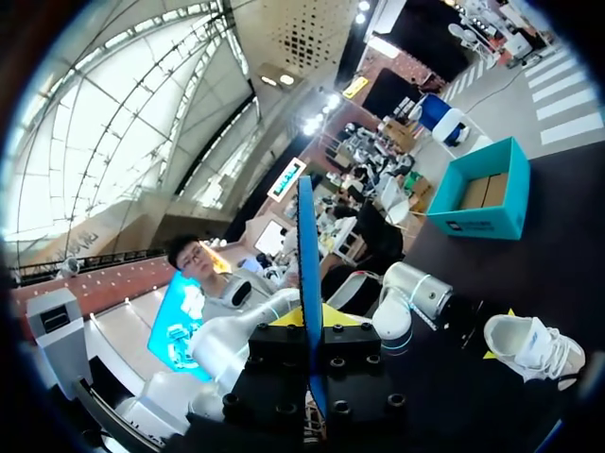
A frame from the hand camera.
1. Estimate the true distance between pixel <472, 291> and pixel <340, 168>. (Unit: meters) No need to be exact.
approx. 6.35 meters
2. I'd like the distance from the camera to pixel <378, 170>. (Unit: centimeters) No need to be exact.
approx. 469 centimeters
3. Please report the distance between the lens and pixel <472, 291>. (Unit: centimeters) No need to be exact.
approx. 43 centimeters
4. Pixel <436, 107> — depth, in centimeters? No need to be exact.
approx. 208 centimeters
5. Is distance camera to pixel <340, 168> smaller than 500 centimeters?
nope
